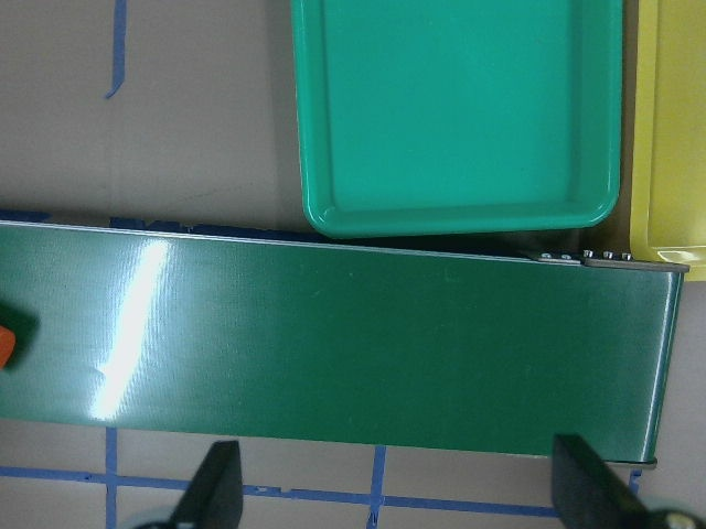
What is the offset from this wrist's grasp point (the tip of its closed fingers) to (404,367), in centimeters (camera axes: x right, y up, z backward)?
(2.5, -2.0, -22.6)

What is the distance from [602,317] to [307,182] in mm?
246

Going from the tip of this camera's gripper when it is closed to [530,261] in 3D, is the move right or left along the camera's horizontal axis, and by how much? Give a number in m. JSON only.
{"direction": "right", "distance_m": 0.115}

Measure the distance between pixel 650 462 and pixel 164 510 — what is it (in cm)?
42.2

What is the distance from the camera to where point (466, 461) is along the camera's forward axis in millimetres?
468

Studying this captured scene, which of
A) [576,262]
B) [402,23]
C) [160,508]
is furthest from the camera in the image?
[160,508]

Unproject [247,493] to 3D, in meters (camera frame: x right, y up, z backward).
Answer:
(-0.100, -0.212, -0.475)

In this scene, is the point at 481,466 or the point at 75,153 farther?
the point at 481,466

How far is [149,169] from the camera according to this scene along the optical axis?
1.421 ft

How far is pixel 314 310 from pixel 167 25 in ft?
0.859

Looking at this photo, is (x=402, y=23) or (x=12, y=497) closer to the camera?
(x=402, y=23)

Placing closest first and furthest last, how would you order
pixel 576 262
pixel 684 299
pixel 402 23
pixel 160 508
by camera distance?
pixel 576 262 < pixel 402 23 < pixel 684 299 < pixel 160 508

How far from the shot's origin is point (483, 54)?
41.4 cm

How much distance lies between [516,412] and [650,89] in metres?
0.270

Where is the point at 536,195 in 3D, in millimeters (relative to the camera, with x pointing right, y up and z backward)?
(152, 58, -430)

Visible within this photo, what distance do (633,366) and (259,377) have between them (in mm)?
282

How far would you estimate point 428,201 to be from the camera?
431 millimetres

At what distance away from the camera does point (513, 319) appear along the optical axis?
38.0cm

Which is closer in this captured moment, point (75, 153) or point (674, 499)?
point (75, 153)

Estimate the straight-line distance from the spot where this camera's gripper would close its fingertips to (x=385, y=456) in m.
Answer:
0.330

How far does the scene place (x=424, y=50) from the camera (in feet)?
1.356

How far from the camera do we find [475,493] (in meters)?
0.473

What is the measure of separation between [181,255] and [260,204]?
0.294ft

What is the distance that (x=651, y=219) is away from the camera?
42.9 centimetres

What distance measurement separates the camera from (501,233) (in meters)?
0.436

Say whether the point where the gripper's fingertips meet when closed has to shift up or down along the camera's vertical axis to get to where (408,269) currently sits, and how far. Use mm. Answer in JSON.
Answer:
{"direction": "up", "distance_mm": 54}

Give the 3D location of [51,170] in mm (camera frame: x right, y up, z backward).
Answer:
(-258, 80, -434)
